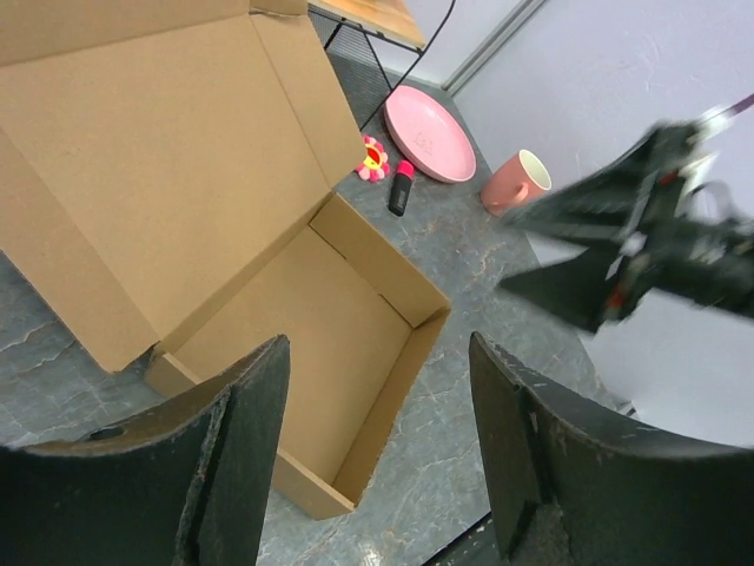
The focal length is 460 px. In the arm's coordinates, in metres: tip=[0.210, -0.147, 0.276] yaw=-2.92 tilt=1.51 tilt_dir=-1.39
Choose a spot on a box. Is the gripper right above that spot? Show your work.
Box: pixel (179, 135)
Going straight down, the gripper lands at: (161, 487)
Error right in the picture ≈ -0.074 m, ignoring height (the point only appears right of the landing spot because of the viewpoint)
Error up in the picture ≈ 0.219 m
Picture right, in the arm's axes = (cos(yaw), sin(yaw)) = (cos(-2.92), sin(-2.92)) = (-0.976, -0.220)
Picture up, in the arm's axes = (-sin(yaw), cos(yaw)) = (0.220, -0.976)
Move = error right × picture right + error up × picture up = -0.074 × (-0.976, -0.220) + 0.219 × (0.220, -0.976) = (0.120, -0.197) m
Target = tip + move = (0.210, -0.147) + (0.120, -0.197) = (0.330, -0.344) m
Distance to move = √(0.120² + (-0.197)²) = 0.231 m
Lined up (within 0.02 m)? 0.231 ≥ 0.02, so no
